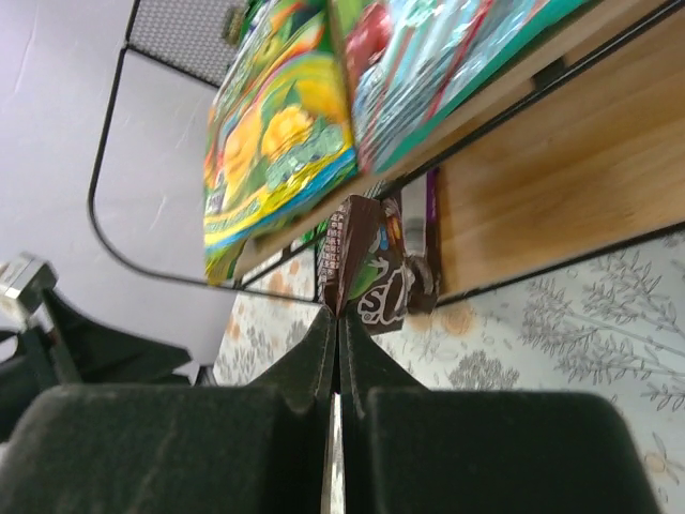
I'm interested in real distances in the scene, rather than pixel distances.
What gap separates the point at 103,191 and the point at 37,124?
10.6 cm

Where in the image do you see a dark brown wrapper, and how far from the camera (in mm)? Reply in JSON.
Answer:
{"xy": [373, 269], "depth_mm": 167}

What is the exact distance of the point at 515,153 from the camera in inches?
11.33

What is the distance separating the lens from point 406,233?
0.327m

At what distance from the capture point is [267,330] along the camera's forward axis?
0.589 meters

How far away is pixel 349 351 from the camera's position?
0.326ft

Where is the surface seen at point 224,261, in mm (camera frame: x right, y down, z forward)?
(-65, 0, 229)

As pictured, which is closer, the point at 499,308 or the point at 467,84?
the point at 467,84

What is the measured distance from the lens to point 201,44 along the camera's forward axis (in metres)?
0.297

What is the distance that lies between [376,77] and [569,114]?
0.628 feet

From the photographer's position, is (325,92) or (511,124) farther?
(511,124)

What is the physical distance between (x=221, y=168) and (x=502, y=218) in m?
0.187

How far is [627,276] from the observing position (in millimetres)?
234

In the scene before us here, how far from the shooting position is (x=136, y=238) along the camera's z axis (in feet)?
2.044

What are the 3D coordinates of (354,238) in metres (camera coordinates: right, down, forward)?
(0.004, -0.008, 0.139)

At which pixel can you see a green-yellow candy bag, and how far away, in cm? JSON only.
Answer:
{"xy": [280, 150], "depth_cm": 17.8}

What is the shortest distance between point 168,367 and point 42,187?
381 millimetres

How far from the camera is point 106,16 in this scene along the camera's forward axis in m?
0.508
